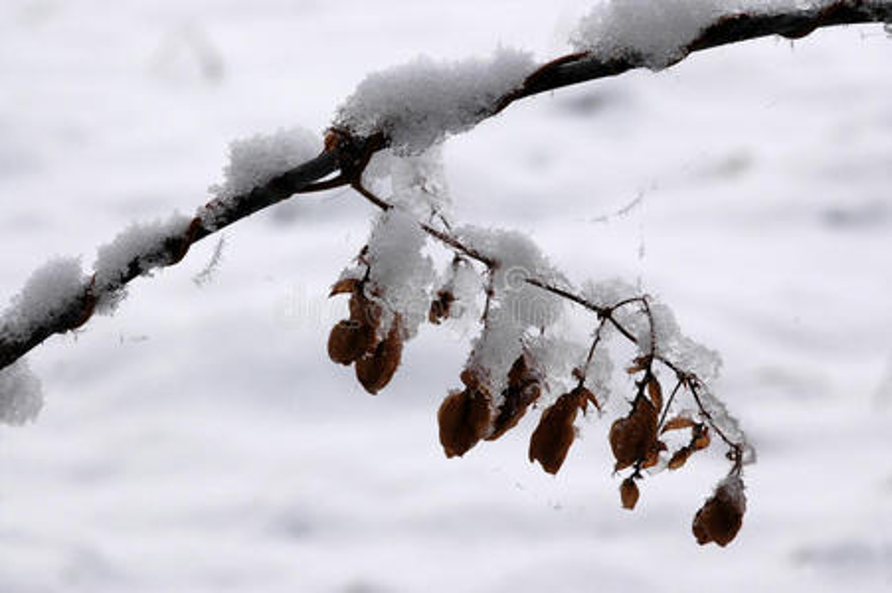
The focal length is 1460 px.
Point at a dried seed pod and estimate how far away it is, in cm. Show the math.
Location: (517, 398)
Edge pixels: (495, 439), (529, 366)
Size in the image = √((529 - 495)² + (439 - 366)²) = 81 px
Physical size ≈ 1.9 cm
Distance from the camera = focal length · physical size / size in the image = 1460 · 1.9 / 81 = 34.2 cm
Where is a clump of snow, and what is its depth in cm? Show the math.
Location: (432, 97)
Edge pixels: (337, 125), (535, 68)
Size in the image = √((535 - 337)² + (125 - 68)²) = 206 px
Physical size ≈ 4.5 cm
Distance from the camera = focal length · physical size / size in the image = 1460 · 4.5 / 206 = 31.9 cm
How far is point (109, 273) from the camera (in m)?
0.329
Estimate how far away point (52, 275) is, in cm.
34.2
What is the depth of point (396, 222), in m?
0.331
